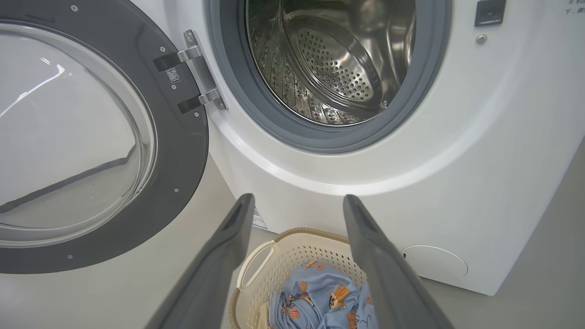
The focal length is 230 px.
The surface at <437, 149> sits 271 mm from the camera.
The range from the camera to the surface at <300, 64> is 624 mm.
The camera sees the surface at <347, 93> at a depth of 611 mm.
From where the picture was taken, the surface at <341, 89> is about 613 mm away.
